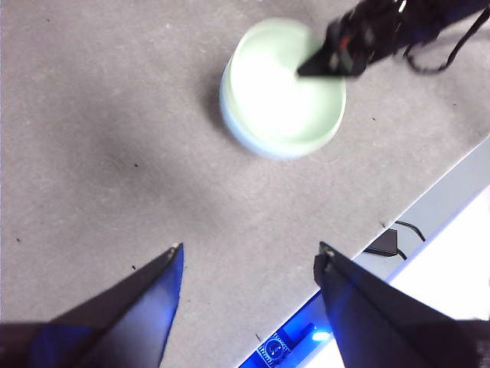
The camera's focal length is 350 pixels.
Tell me which way, left or right, the TCP should go for the green bowl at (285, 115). Reply in plain English.
Answer:
Pretty sure it's right.
What distance along the pointing axis separates the jaws from the green bowl? Reply in plain English.
Answer:
The green bowl: 31.2 cm.
